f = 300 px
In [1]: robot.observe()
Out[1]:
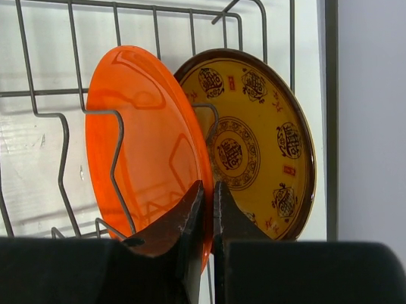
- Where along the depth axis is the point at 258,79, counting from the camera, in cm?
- It's roughly 18.9 cm from the lens.
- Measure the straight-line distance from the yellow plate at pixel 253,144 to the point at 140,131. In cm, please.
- It's about 7.7 cm.
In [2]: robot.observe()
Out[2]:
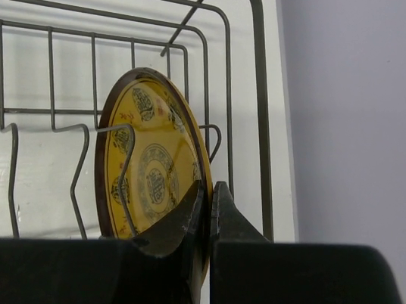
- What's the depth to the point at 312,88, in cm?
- The point at 312,88 sits about 35.7 cm away.
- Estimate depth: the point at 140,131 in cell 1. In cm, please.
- It's roughly 18.9 cm from the lens.
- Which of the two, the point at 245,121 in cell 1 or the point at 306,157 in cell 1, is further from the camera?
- It's the point at 245,121 in cell 1.
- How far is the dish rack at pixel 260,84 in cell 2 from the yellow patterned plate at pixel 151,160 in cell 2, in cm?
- Around 19.0 cm, point to point.
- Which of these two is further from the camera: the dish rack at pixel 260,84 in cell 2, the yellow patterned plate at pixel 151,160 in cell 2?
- The more distant is the dish rack.
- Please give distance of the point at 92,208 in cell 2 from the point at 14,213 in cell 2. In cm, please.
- ~5.5 cm
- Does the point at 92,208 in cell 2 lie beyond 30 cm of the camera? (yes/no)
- No.
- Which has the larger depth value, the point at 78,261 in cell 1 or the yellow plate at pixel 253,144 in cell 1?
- The yellow plate at pixel 253,144 in cell 1, it's more distant.
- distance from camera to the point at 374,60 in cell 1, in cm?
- Looks like 32.1 cm.
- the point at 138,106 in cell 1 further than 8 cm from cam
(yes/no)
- Yes.
